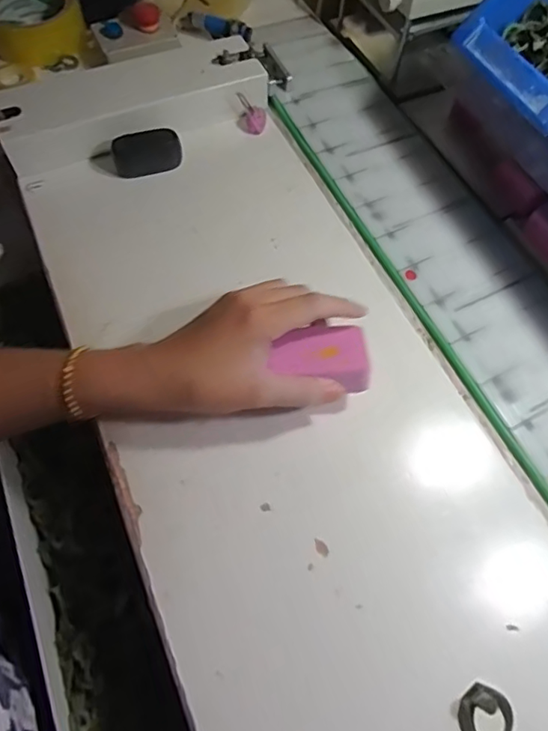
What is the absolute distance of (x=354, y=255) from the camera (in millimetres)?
475

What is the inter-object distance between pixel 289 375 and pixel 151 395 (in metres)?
0.089

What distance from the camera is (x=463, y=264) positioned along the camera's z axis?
462 mm

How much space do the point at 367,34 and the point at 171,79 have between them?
26.6 cm

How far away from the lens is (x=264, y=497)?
39.4cm

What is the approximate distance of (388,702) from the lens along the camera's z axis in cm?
35.1

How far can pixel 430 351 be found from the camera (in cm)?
43.9

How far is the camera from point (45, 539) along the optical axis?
18.49 inches

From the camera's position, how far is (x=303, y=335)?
0.403m

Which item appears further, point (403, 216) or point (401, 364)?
point (403, 216)

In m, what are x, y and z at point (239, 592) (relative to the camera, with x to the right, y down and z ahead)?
(-0.019, 0.136, 0.375)

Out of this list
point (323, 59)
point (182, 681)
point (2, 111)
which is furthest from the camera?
point (323, 59)

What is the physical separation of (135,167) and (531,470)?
422 mm

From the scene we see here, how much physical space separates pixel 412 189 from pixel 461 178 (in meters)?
0.054

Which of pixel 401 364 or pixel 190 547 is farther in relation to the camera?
pixel 401 364

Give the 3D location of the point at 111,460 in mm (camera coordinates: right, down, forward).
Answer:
(-110, 60, 403)

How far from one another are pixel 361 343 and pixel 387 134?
0.857 ft

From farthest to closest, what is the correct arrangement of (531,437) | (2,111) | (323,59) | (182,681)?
1. (323,59)
2. (2,111)
3. (531,437)
4. (182,681)

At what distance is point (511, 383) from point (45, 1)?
0.642m

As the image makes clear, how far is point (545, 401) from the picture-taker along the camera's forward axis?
1.362 ft

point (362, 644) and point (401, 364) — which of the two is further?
point (401, 364)

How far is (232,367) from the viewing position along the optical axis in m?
0.359

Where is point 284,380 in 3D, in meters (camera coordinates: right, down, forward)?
(0.008, 0.006, 0.370)
